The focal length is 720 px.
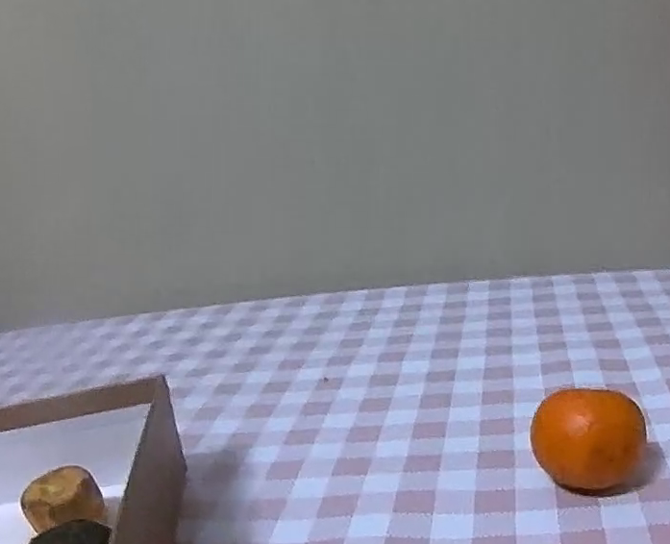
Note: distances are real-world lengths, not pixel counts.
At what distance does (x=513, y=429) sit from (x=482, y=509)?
0.062 meters

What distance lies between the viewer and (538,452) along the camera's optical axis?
23.8cm

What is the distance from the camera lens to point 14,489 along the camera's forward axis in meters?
0.290

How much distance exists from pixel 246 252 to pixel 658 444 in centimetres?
40.4

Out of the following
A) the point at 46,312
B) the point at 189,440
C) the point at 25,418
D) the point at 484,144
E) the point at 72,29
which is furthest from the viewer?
the point at 46,312

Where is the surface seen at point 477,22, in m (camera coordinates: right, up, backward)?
(0.097, 0.190, -0.512)

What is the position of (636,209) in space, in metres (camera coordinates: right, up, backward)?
(0.226, 0.053, -0.514)

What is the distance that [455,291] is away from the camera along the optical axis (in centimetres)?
49.8

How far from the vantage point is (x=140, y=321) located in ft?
1.838

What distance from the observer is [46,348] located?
54.5cm

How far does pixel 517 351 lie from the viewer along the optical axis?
37.6 cm

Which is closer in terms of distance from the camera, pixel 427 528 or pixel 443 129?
pixel 427 528

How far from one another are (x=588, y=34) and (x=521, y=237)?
6.58 inches

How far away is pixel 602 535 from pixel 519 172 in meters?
0.363

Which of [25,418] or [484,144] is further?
[484,144]

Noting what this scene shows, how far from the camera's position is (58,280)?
650mm

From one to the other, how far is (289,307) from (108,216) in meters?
0.211

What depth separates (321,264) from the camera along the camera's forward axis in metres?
0.586

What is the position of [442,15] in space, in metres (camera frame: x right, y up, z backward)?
(0.072, 0.195, -0.517)

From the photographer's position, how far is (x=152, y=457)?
245mm

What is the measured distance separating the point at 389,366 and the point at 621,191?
25.4 centimetres

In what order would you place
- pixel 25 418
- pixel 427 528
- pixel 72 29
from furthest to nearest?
pixel 72 29 > pixel 25 418 > pixel 427 528

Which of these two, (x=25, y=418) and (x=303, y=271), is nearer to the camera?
(x=25, y=418)
